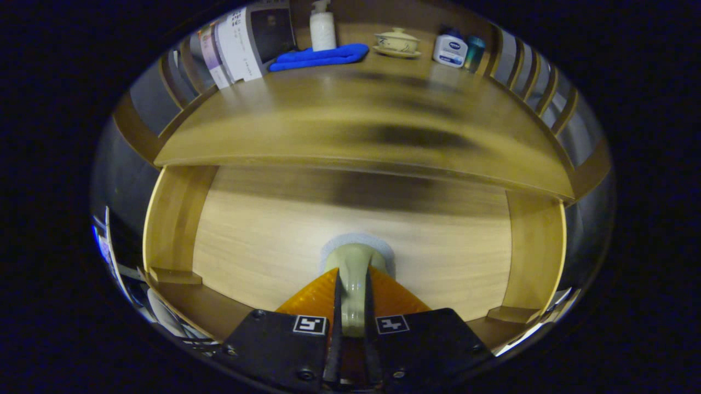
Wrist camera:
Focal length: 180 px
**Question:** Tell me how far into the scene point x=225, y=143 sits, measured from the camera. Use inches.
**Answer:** 4.3 in.

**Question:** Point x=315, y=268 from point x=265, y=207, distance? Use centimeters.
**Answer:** 10.9 cm.

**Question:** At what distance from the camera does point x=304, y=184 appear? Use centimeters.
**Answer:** 22.1 cm.

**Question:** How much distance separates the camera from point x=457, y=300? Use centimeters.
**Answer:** 15.8 cm.

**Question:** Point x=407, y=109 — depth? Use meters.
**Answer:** 0.118 m.

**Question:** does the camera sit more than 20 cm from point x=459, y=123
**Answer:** No.

